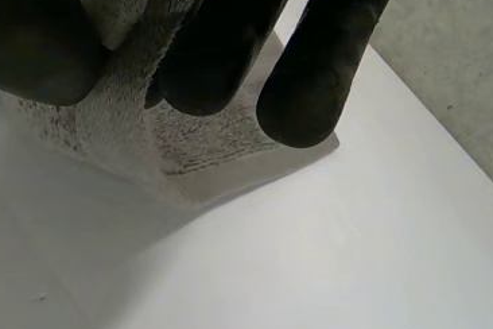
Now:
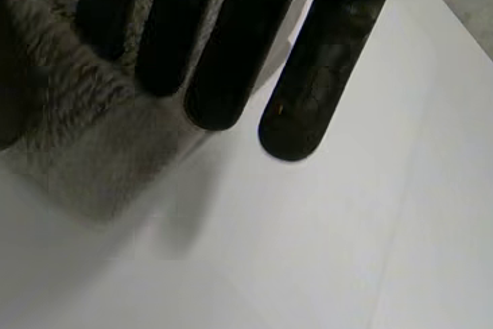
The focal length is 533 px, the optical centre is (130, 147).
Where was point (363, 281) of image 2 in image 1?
out of view
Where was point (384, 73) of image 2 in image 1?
out of view
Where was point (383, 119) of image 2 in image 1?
out of view
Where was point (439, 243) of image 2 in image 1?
out of view
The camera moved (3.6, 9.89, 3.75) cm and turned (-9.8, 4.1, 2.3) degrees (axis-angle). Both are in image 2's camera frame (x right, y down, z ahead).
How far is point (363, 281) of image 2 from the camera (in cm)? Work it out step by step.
In image 1: out of view, so can't triangulate
Depth by eye ≈ 21.2 cm
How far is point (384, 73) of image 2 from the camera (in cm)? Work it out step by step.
In image 1: out of view, so can't triangulate
Depth by eye ≈ 33.5 cm
